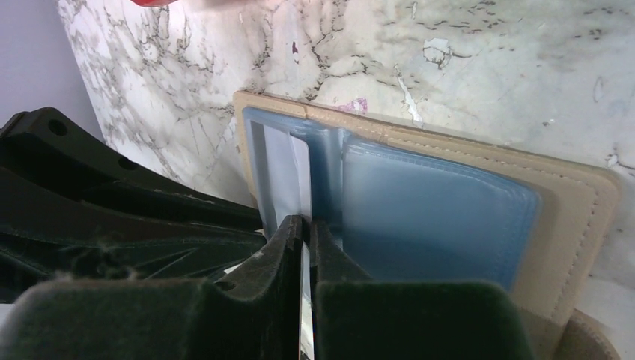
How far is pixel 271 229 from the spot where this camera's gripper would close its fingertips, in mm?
39

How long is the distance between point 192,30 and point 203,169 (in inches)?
4.06

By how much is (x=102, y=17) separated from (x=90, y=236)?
27.4cm

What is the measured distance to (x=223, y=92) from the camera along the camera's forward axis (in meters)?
0.186

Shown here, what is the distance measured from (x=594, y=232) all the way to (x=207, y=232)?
0.151 metres

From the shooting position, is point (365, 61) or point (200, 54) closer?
point (365, 61)

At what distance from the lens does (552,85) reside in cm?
7.3

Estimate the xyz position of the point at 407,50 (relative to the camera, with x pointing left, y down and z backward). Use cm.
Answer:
(-2.6, -3.9, -9.6)

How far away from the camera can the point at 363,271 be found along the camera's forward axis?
83mm

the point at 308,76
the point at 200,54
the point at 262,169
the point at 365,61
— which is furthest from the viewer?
the point at 200,54

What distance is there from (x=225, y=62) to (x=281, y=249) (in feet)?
0.389

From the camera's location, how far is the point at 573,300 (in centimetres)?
8.3

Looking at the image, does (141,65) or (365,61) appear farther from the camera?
(141,65)

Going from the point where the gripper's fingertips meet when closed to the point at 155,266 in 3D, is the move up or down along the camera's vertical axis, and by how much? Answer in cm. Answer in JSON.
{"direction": "down", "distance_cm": 2.4}

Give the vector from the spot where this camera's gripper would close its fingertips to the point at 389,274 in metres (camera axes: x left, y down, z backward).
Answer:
(-0.031, 0.016, 0.026)

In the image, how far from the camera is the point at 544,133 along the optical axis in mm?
78

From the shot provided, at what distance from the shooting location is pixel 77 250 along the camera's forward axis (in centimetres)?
14.2

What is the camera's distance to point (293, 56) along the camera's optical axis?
0.133 m

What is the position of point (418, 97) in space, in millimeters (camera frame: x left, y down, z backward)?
(-30, -26, -99)

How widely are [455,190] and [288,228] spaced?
61 mm

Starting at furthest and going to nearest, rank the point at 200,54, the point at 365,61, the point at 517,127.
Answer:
1. the point at 200,54
2. the point at 365,61
3. the point at 517,127

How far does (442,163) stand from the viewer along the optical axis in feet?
0.310

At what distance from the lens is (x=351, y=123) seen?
120 millimetres

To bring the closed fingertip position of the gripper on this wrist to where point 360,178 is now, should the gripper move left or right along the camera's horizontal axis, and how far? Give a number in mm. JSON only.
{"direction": "right", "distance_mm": 20}

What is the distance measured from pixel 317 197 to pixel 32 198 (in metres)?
0.112

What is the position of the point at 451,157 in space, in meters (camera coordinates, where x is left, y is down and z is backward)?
(-0.038, -0.007, -0.094)
